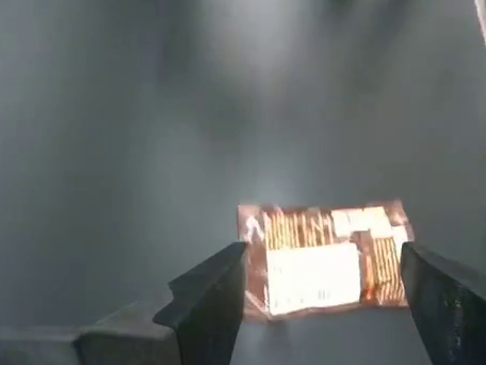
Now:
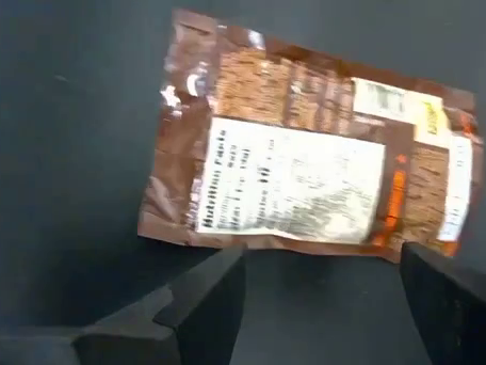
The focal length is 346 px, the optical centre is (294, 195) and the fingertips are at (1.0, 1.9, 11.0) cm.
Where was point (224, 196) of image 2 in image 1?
[281, 292]
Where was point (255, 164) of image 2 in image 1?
[291, 271]
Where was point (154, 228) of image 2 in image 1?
[251, 317]
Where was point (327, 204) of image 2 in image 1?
[334, 283]
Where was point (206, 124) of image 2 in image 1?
[264, 257]
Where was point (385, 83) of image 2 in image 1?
[349, 209]
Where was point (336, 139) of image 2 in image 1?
[328, 246]
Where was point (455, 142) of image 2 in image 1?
[396, 231]
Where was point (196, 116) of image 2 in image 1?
[258, 254]
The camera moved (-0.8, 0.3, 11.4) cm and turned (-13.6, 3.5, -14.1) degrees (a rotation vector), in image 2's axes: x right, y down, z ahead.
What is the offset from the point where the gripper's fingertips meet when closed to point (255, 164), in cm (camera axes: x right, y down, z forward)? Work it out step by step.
Match in image 1: (291, 271)
Lens distortion: small
Without the rotation = (291, 271) rotated by (13.6, -3.5, 14.1) degrees = (262, 183)
Shift in y = 183 − 164 = 19 px
Pixels from centre = 183 − 195 = -12 px
Depth = (focal length × move down − pixels from centre × move ahead) ÷ shift = (346 × 0.3 − (-12) × 11.4) ÷ 19 = (103.8 − (-136.8)) ÷ 19 = 240.6 ÷ 19 = 12.7 cm
Right of the camera = (x − centre x) × depth ÷ focal length = (255 − 294) × 12.7 ÷ 346 = -1.4 cm
Down from the camera = (y − centre y) × depth ÷ focal length = (164 − 195) × 12.7 ÷ 346 = -1.1 cm
Offset = (right, down, depth) − fingertips = (-1.4, -1.1, 12.7) − (1.0, 1.9, 11.0) = (-2.4, -3.0, 1.7) cm
Between the fingers? no
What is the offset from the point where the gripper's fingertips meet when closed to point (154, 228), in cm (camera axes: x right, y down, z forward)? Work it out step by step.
Match in image 1: (251, 317)
Lens distortion: small
Without the rotation = (251, 317) rotated by (13.6, -3.5, 14.1) degrees = (214, 216)
Shift in x = 214 − 154 = 60 px
Pixels from centre = 214 − 294 = -80 px
Depth = (focal length × move right − pixels from centre × move ahead) ÷ shift = (346 × (-0.8) − (-80) × 11.4) ÷ 60 = (-276.8 − (-912)) ÷ 60 = 635.2 ÷ 60 = 10.6 cm
Right of the camera = (x − centre x) × depth ÷ focal length = (154 − 294) × 10.6 ÷ 346 = -4.3 cm
Down from the camera = (y − centre y) × depth ÷ focal length = (228 − 195) × 10.6 ÷ 346 = 1.0 cm
Offset = (right, down, depth) − fingertips = (-4.3, 1.0, 10.6) − (1.0, 1.9, 11.0) = (-5.3, -0.9, -0.4) cm
Between the fingers? no
